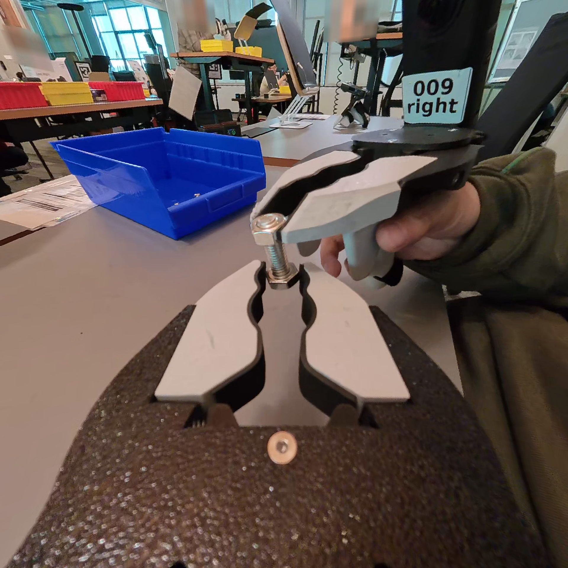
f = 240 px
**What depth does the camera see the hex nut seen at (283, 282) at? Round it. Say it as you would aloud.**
Twelve centimetres.

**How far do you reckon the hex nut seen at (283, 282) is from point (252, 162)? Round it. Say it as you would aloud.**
Thirty-eight centimetres.

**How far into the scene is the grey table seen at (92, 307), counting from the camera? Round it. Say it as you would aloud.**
Twenty-five centimetres.

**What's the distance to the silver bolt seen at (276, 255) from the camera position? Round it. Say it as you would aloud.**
Twelve centimetres.

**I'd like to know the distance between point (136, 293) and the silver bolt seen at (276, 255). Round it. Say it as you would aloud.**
Twenty-two centimetres.

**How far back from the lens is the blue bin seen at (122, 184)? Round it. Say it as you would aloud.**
Thirty-four centimetres.

